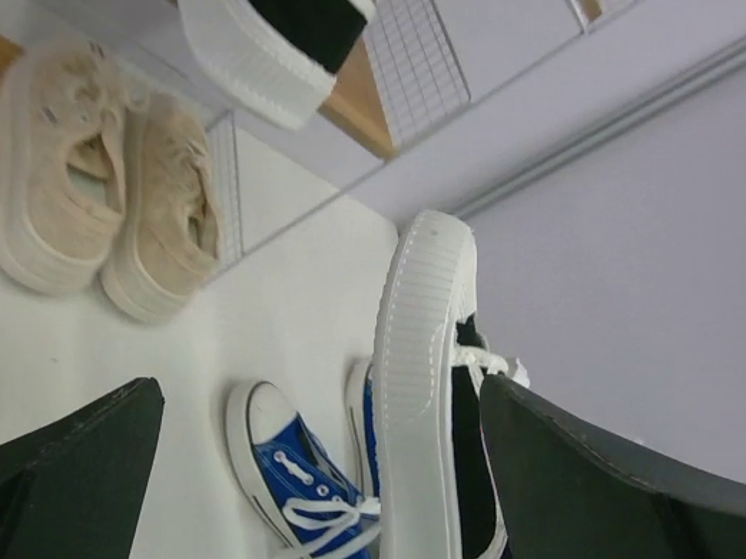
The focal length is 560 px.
Suppose the image is rotated 180 degrees. Which of the white sole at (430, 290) or the blue shoe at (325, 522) would end up nearer the top edge?
Answer: the blue shoe
Treating the picture as a map oriented with south at the top, which is further south: the blue shoe or the white sole?
Answer: the white sole
Would the camera flash's light be stronger by the time it reached the white sole than at the blue shoe?
Answer: yes
Relative to the gripper, which way, right or left in the camera view, is the white sole's sideways misalignment?
Answer: right
